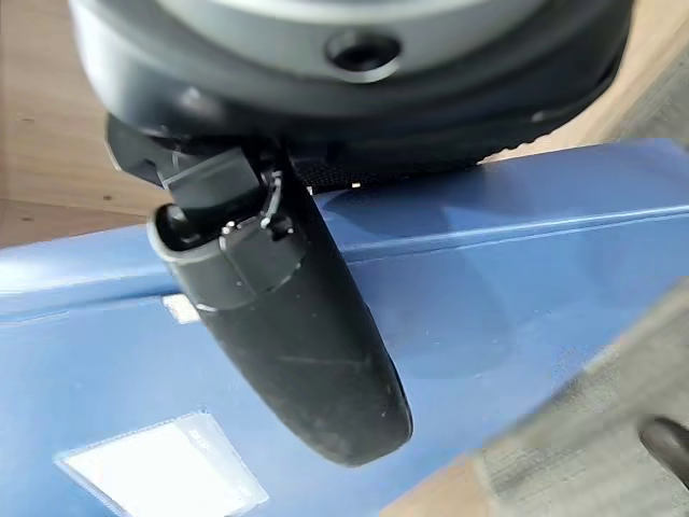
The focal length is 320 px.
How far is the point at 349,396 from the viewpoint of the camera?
0.067 meters

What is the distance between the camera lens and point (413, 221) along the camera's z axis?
0.286 feet

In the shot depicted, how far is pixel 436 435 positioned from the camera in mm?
160

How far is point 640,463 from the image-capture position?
0.529 m

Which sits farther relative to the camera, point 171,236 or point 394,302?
point 394,302

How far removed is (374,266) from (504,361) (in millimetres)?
76

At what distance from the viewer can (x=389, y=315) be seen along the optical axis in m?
0.100

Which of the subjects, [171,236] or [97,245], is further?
[97,245]

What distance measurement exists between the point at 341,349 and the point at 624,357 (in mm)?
698

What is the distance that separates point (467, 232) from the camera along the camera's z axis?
8.6cm

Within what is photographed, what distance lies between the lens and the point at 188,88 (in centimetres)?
4.5

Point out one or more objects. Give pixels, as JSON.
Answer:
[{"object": "cover", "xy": [516, 292]}]

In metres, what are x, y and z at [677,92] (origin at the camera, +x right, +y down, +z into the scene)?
(0.515, -0.272, 0.488)

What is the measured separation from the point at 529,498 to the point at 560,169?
0.823m

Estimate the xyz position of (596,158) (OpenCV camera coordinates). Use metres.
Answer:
(0.082, -0.036, 0.105)

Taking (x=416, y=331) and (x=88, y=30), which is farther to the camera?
(x=416, y=331)

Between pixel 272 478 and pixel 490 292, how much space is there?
13.8 cm

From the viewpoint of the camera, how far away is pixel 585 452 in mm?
593
